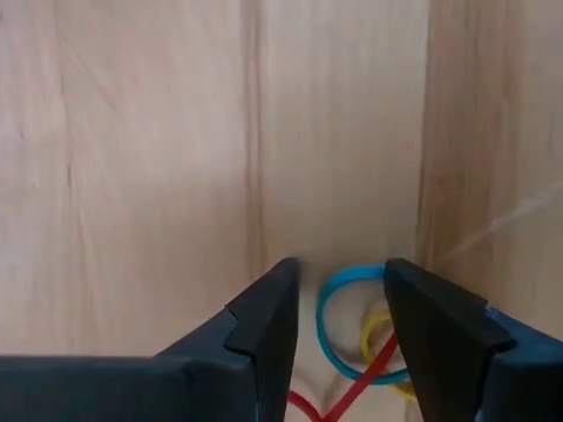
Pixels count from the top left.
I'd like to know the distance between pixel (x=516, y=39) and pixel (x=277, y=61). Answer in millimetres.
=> Approximately 60 mm
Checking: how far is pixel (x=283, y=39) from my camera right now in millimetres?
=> Approximately 94 mm
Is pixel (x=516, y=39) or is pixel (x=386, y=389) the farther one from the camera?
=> Pixel (x=386, y=389)
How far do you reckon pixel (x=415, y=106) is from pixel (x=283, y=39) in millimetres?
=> Approximately 37 mm
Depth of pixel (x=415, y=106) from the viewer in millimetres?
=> Approximately 95 mm
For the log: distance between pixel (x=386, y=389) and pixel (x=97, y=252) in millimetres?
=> Approximately 93 mm
